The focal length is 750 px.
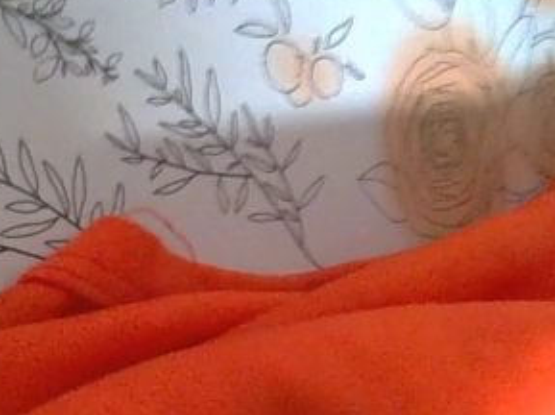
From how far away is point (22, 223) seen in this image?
0.11 metres

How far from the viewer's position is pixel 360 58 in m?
0.15

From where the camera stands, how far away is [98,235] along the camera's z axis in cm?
11.6

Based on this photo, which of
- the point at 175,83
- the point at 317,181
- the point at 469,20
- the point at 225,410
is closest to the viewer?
the point at 225,410

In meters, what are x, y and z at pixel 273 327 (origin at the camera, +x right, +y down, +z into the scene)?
(-0.001, 0.019, 0.117)

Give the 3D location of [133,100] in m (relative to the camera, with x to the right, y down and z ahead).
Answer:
(-0.024, -0.017, 0.123)

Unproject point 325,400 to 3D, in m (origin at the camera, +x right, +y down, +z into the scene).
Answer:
(0.007, 0.027, 0.107)

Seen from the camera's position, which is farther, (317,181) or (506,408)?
(317,181)

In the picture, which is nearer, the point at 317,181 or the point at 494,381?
the point at 494,381

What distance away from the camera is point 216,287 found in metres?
0.13

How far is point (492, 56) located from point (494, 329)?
0.267 feet

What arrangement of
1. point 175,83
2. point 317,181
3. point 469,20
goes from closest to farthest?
point 175,83
point 317,181
point 469,20

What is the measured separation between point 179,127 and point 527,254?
0.07 m

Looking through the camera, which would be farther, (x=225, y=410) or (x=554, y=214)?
(x=554, y=214)

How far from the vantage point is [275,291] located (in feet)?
0.44

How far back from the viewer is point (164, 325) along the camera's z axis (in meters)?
0.11

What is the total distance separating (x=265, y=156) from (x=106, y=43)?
36mm

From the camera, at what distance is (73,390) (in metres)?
0.09

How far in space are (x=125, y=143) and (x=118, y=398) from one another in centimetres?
4.6

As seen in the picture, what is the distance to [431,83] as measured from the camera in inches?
6.64

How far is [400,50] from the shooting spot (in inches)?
6.40

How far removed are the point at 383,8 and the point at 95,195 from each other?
0.07m

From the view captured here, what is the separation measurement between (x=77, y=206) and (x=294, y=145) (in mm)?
46
